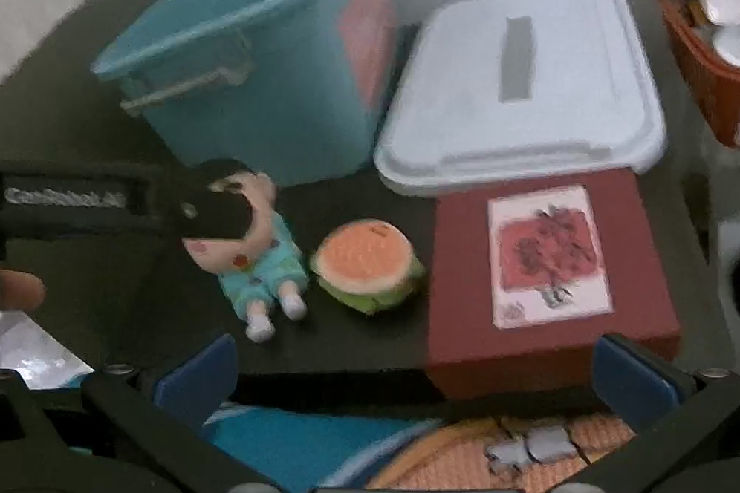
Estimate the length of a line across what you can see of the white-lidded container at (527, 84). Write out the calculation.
Physical size ≈ 19.9 cm
Opposite edges: (394, 101), (651, 73)
Apparent size = √((651 - 394)² + (101 - 73)²) = 259 px
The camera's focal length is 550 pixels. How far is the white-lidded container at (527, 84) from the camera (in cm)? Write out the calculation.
Distance from the camera = focal length × physical size / apparent size = 550 × 19.9 / 259 = 42.3 cm
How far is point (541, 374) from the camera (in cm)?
23.0
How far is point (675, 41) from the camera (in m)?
0.446
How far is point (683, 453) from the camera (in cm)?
6.2
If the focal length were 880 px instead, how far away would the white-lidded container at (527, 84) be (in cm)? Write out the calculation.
Distance from the camera = focal length × physical size / apparent size = 880 × 19.9 / 259 = 67.6 cm
